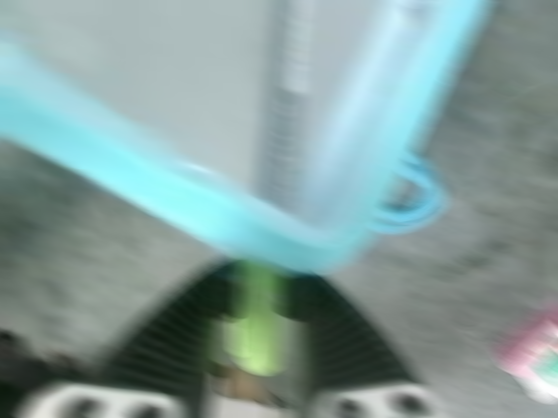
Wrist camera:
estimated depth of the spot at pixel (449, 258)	234 mm.
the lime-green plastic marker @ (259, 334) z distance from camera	134 mm.
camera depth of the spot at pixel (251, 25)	186 mm.
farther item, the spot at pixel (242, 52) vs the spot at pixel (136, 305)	The spot at pixel (136, 305).
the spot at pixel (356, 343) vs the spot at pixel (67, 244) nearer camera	The spot at pixel (356, 343).
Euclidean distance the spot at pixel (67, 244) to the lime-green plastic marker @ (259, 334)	158 mm.
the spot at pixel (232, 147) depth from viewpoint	200 mm.
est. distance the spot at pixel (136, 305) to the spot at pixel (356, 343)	195 mm.
